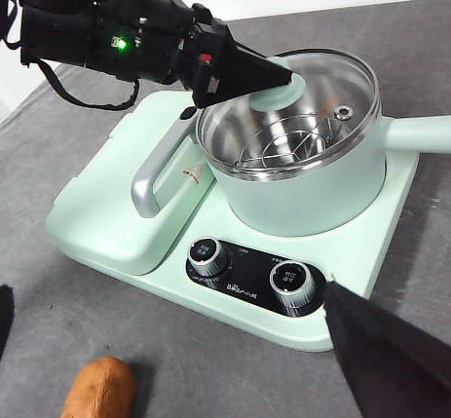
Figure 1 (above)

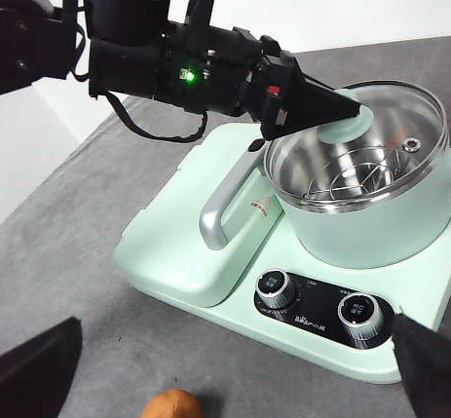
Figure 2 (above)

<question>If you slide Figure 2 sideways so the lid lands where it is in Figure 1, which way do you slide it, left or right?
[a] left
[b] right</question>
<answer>[a]</answer>
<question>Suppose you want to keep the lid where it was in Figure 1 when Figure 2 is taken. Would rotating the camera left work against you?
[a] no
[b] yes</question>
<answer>[b]</answer>
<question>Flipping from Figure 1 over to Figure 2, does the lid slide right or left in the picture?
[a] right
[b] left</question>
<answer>[a]</answer>
